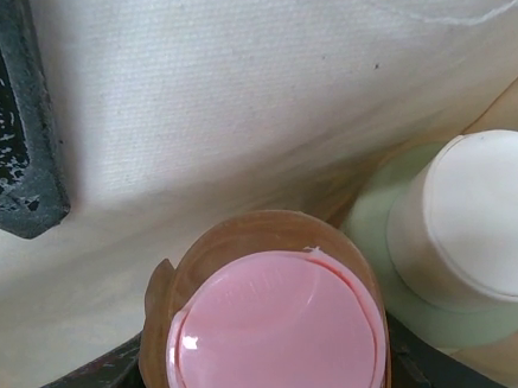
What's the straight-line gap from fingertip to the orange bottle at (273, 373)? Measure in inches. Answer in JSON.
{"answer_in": 2.7}
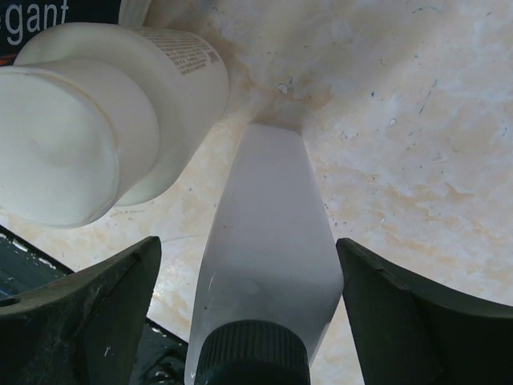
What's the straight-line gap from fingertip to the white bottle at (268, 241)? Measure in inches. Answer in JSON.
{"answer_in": 1.9}
